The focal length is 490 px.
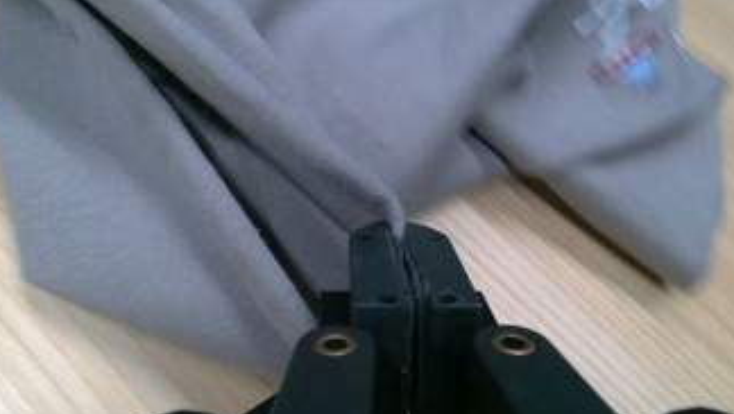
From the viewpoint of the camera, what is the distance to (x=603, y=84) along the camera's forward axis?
0.586ft

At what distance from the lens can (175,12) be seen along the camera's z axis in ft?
0.45

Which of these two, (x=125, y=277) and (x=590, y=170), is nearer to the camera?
(x=125, y=277)

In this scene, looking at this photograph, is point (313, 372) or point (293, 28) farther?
point (293, 28)

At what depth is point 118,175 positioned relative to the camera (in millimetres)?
127

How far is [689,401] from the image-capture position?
14.4cm

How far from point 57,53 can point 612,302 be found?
188 millimetres

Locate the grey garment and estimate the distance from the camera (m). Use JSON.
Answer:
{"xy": [250, 93], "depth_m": 0.121}

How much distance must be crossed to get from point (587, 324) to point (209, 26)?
14.2 centimetres

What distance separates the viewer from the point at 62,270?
0.11m

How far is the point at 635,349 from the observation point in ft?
0.49

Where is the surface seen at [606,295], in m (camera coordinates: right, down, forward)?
(0.075, 0.028, 0.155)

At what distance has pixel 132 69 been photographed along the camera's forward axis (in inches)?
5.41

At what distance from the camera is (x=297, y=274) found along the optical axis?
0.402ft

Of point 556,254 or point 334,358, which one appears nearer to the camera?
point 334,358

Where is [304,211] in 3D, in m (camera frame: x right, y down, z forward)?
(-0.016, 0.001, 0.130)

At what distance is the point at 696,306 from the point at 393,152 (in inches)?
4.41

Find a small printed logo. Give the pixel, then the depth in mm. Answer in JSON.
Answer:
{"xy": [624, 53], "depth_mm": 184}

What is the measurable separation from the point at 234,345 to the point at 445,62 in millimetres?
113
